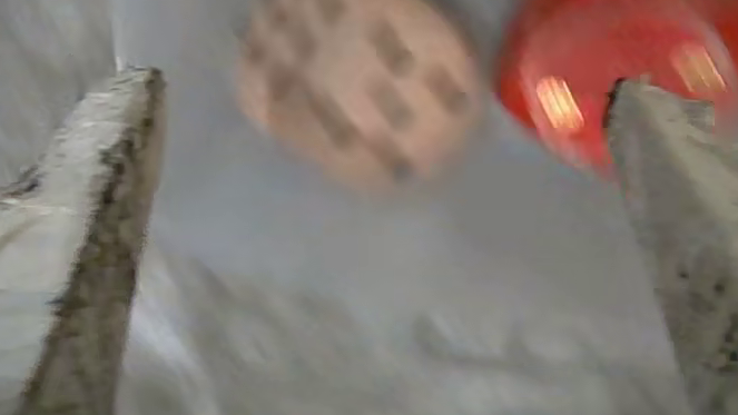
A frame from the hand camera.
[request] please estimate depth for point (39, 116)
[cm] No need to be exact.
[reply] 27 centimeters
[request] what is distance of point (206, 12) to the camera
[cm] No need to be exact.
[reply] 23 centimeters
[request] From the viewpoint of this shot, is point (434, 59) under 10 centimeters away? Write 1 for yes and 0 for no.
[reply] 0
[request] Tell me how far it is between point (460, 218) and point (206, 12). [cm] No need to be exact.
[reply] 11 centimeters
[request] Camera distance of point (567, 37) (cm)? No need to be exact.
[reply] 16 centimeters
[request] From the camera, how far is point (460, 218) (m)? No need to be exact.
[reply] 0.26 meters
